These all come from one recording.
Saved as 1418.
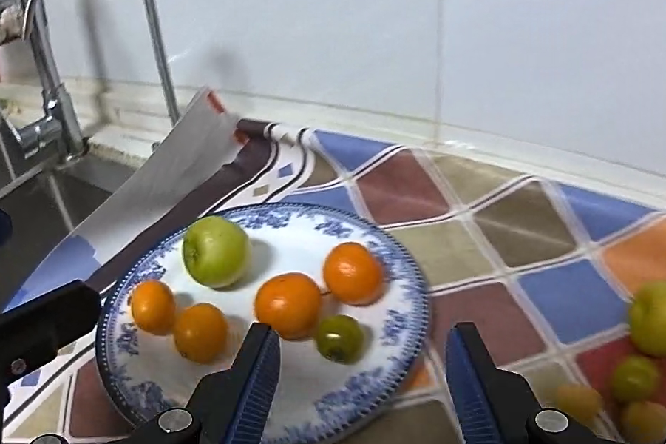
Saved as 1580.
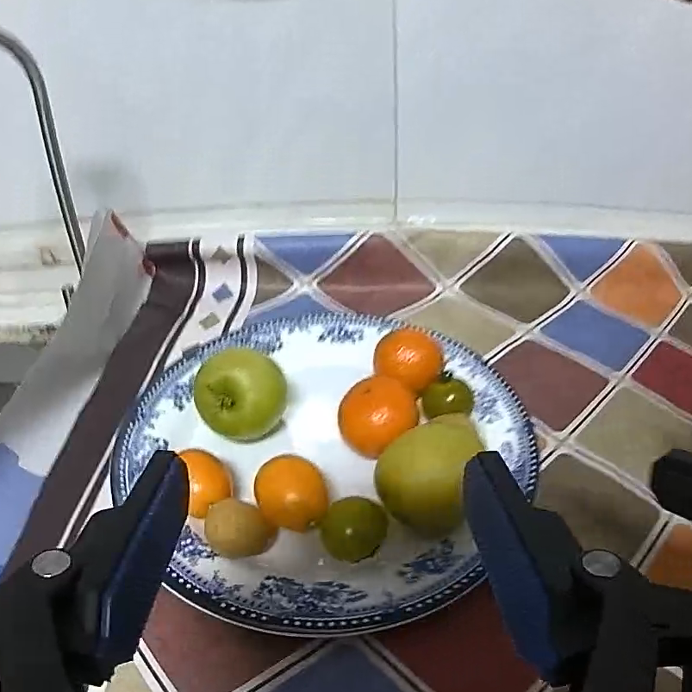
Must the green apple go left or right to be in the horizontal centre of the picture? right
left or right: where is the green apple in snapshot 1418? left
